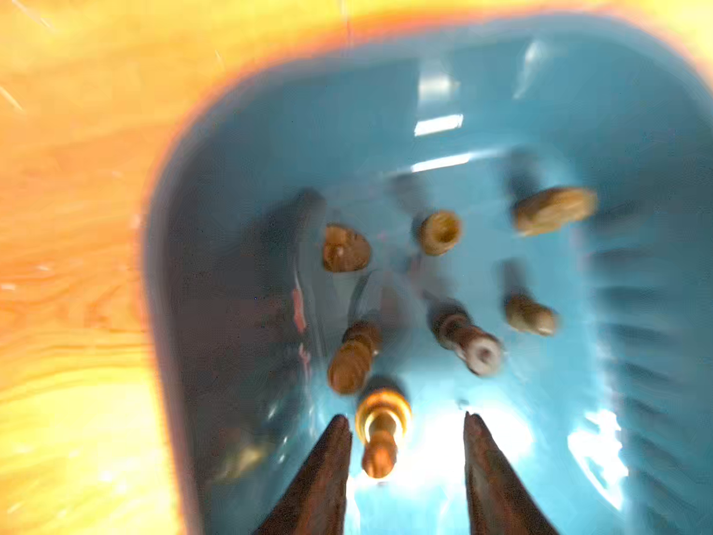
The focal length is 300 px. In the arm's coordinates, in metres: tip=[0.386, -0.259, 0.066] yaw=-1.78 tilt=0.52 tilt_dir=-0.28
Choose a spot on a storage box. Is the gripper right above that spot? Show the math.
Storage box: at (663, 278)
Where the gripper would land: (397, 381)
Offset right in the image ≈ 0.099 m
Offset up in the image ≈ 0.044 m
Image right, in the arm's axes = (cos(yaw), sin(yaw)) = (cos(-1.78), sin(-1.78)) = (-0.208, -0.978)
Image up, in the arm's axes = (-sin(yaw), cos(yaw)) = (0.978, -0.208)
Move = offset right · image right + offset up · image up = 0.099 · (-0.208, -0.978) + 0.044 · (0.978, -0.208) = (0.022, -0.106) m
Goal = tip + move = (0.386, -0.259) + (0.022, -0.106) = (0.408, -0.365) m
Length of the move = √(0.022² + (-0.106)²) = 0.108 m
Lined up (within 0.02 m)? 0.108 ≥ 0.02, so no
